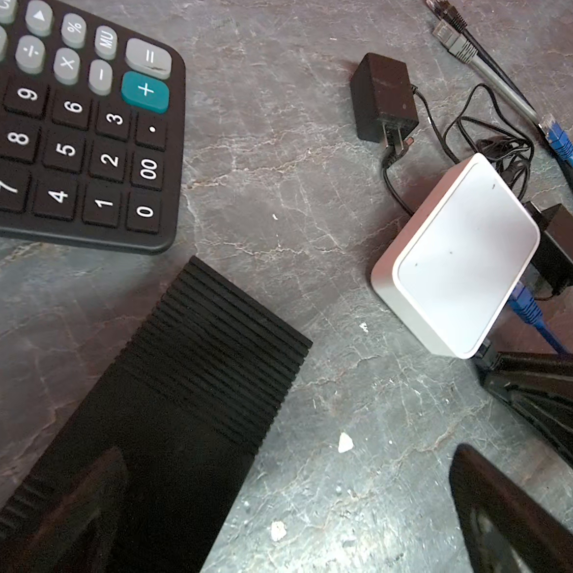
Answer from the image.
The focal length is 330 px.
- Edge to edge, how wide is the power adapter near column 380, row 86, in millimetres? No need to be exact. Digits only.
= 41
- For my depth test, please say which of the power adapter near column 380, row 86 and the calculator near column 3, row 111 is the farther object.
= power adapter
